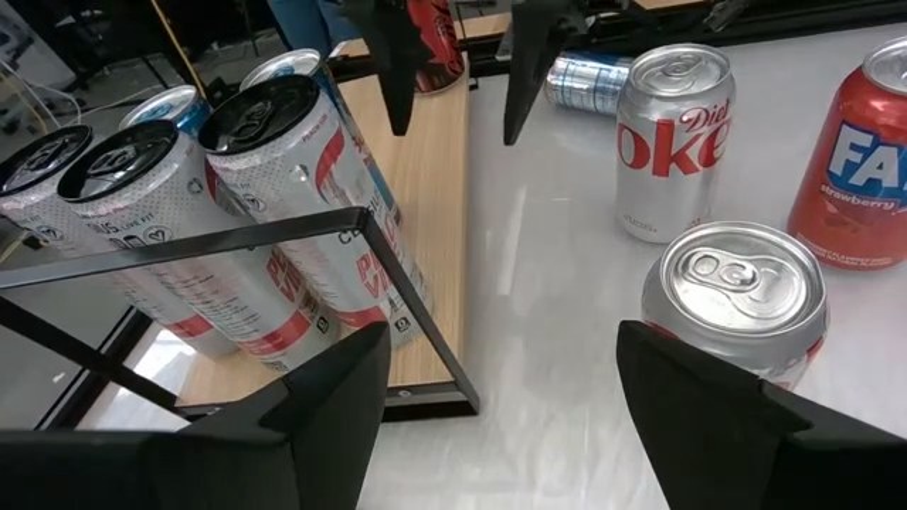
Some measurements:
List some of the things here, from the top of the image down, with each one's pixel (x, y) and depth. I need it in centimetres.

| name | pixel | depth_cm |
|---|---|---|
| silver soda can | [676, 102] | 24.9 |
| blue silver can | [183, 105] | 27.8 |
| silver soda can | [282, 145] | 17.5 |
| silver soda can | [30, 177] | 21.5 |
| silver soda can | [148, 183] | 18.0 |
| red soda can | [849, 208] | 25.0 |
| silver soda can | [751, 296] | 16.3 |

